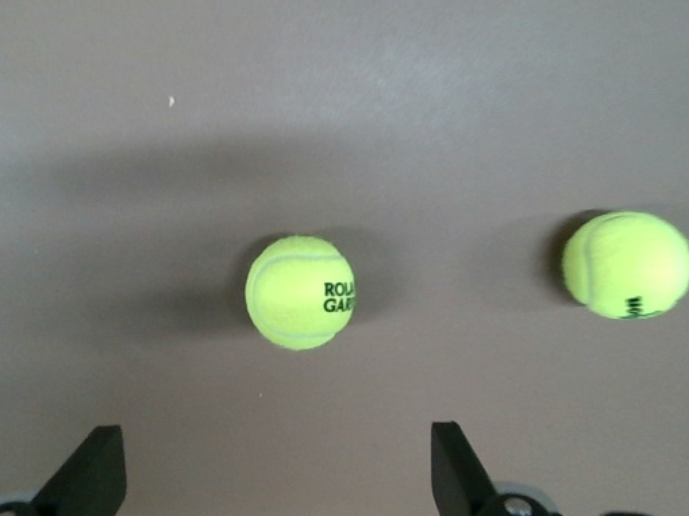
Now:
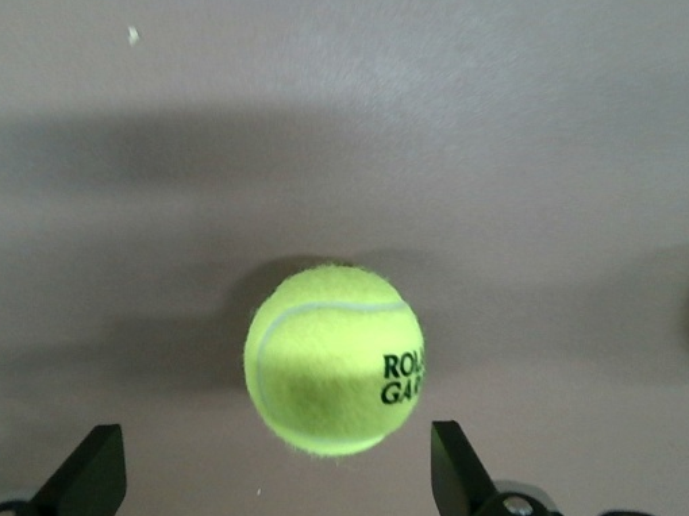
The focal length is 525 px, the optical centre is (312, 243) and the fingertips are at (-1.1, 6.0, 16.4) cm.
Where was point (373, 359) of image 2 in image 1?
[319, 286]
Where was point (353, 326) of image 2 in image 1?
[306, 267]
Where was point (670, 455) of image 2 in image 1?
[531, 361]
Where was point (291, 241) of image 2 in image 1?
[274, 223]
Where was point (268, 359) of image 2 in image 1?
[258, 290]
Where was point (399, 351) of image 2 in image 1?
[334, 281]
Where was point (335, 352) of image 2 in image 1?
[296, 282]
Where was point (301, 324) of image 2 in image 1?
[276, 267]
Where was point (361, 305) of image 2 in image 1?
[311, 255]
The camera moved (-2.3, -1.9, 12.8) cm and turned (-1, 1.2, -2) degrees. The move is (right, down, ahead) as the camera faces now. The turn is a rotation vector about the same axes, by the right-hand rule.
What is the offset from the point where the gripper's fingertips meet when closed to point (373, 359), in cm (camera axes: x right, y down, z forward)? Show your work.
Match in image 1: (319, 286)
Lens distortion: small
With the camera's turn undone = (319, 286) rotated by (1, -1.2, 2) degrees = (307, 277)
Shift in y = 277 - 359 = -82 px
Pixels from centre = 277 - 243 = 34 px
Depth = (focal length * move down - pixels from centre * move ahead) / shift = (525 * (-1.9) - 34 * 12.8) / (-82) = (-997.5 - 435.2) / (-82) = -1432.7 / (-82) = 17.5 cm
Right of the camera = (x - centre x) * depth / focal length = (373 - 312) * 17.5 / 525 = 2.0 cm
Down from the camera = (y - centre y) * depth / focal length = (359 - 243) * 17.5 / 525 = 3.9 cm
Offset = (right, down, depth) - fingertips = (2.0, 3.9, 17.5) - (-1.1, 6.0, 16.4) = (3.1, -2.1, 1.1) cm
Between the fingers? no
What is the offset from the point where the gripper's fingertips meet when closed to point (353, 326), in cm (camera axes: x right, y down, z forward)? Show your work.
Match in image 1: (306, 267)
Lens distortion: small
With the camera's turn undone = (306, 267) rotated by (1, -1.2, 2) degrees = (294, 257)
Shift in y = 257 - 326 = -69 px
Pixels from centre = 257 - 243 = 14 px
Depth = (focal length * move down - pixels from centre * move ahead) / shift = (525 * (-1.9) - 14 * 12.8) / (-69) = (-997.5 - 179.2) / (-69) = -1176.7 / (-69) = 17.1 cm
Right of the camera = (x - centre x) * depth / focal length = (353 - 312) * 17.1 / 525 = 1.3 cm
Down from the camera = (y - centre y) * depth / focal length = (326 - 243) * 17.1 / 525 = 2.7 cm
Offset = (right, down, depth) - fingertips = (1.3, 2.7, 17.1) - (-1.1, 6.0, 16.4) = (2.4, -3.3, 0.7) cm
Between the fingers? no
